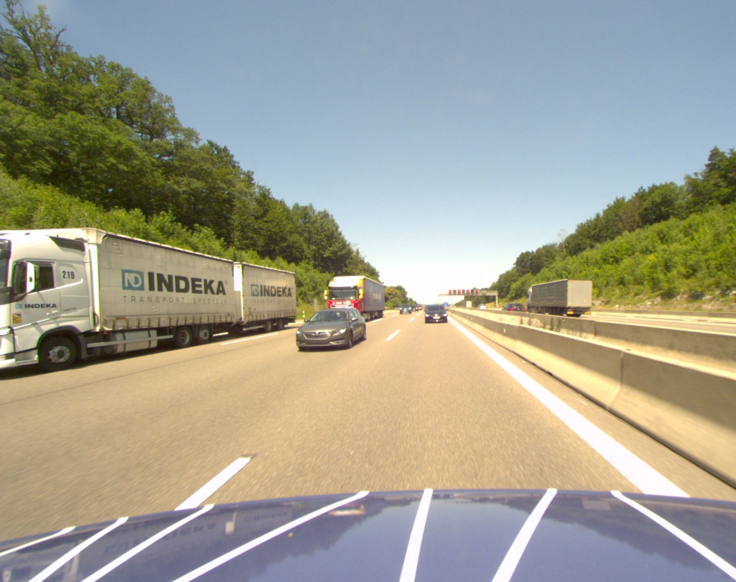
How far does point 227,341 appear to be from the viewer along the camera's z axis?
19.4 meters

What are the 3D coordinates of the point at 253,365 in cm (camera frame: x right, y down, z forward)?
(-314, 218, 1119)

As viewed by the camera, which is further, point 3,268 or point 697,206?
point 697,206

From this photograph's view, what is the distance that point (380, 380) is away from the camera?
7950mm

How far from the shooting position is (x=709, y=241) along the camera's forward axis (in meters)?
40.2

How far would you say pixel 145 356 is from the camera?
15.1 m

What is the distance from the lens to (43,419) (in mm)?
6789

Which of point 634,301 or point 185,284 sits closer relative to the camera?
point 185,284

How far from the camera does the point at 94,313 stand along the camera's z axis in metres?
12.4

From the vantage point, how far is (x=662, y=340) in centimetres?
677

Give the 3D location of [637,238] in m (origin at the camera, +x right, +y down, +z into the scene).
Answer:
(51.77, -10.06, 62.58)

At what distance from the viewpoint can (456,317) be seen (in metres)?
34.9

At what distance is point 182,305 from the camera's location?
15993mm

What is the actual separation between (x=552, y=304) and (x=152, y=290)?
126 feet

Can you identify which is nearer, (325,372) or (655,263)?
(325,372)

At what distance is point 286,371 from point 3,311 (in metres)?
6.63

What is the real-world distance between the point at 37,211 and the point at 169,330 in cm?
2531

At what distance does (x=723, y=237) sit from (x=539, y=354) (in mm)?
52368

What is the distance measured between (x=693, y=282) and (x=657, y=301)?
471cm

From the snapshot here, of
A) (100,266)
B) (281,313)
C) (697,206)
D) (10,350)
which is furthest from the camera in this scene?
(697,206)

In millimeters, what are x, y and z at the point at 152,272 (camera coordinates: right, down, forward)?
(-7445, -583, 14643)

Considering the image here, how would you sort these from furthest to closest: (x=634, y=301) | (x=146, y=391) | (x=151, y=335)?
(x=634, y=301) → (x=151, y=335) → (x=146, y=391)

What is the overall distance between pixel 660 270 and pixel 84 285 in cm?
5901
